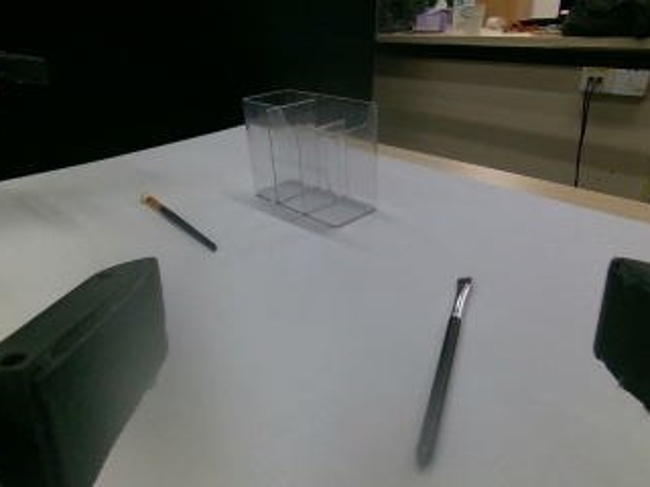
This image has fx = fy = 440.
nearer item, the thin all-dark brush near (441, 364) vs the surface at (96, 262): the thin all-dark brush near (441, 364)
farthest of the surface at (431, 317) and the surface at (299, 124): the surface at (299, 124)
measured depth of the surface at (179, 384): 239 millimetres
